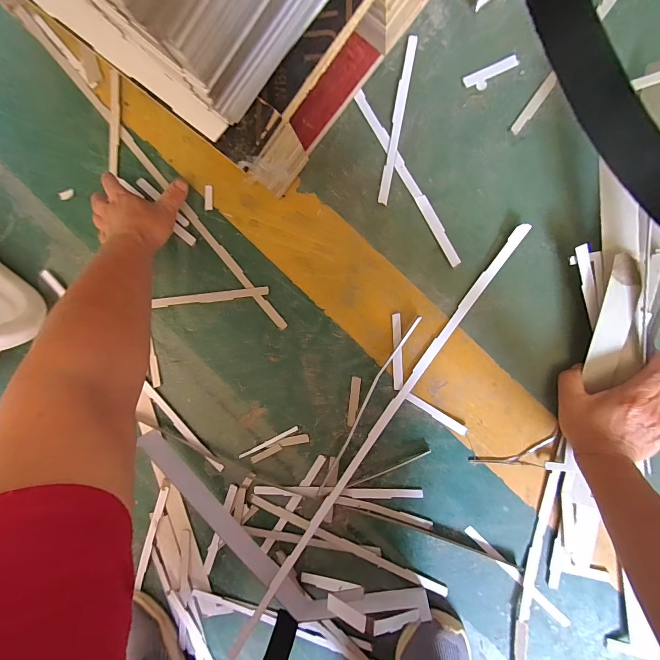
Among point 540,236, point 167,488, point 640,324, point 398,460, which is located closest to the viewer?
point 640,324

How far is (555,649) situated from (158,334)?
671mm

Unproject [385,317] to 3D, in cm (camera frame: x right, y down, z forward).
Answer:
(7.1, -1.5, 41.7)

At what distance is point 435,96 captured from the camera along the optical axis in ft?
1.255

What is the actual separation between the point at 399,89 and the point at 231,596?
0.729 meters

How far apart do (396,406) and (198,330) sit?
288mm

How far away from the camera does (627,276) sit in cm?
32.8

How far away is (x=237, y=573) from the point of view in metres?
0.478

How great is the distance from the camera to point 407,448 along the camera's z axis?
0.426 meters

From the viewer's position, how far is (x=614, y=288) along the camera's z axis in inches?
13.17

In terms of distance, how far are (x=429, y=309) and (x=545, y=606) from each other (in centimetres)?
40.3

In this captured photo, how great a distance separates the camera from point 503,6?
36.1 centimetres

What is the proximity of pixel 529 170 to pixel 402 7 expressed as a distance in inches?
8.60

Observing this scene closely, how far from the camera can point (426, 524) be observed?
429 millimetres

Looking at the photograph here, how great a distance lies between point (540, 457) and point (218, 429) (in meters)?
0.426

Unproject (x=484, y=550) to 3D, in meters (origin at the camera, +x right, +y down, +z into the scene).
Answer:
(0.202, 0.287, 0.423)

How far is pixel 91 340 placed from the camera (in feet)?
0.761

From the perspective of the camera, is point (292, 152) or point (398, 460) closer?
point (292, 152)

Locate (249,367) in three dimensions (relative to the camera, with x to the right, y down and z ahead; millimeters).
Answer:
(-112, 52, 450)

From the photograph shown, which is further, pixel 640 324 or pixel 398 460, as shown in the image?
pixel 398 460

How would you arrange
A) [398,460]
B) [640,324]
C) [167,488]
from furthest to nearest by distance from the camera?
[167,488] > [398,460] > [640,324]

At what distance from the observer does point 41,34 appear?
437 mm
